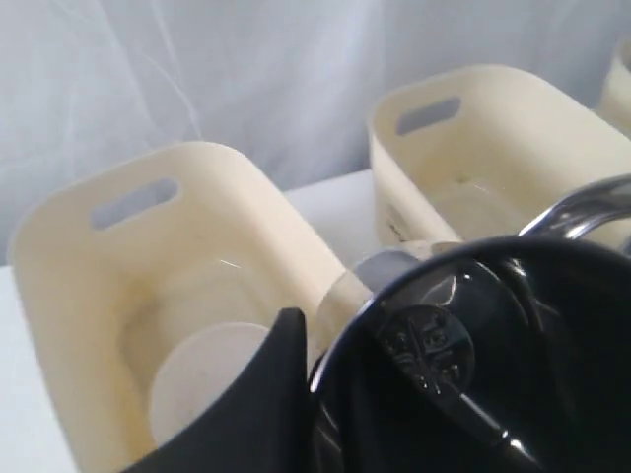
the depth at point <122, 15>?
16.6 in
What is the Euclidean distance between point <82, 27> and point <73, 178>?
6.8 in
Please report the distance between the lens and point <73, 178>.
20.6 in
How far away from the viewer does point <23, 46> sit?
16.4 in
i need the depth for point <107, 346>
15.9 in
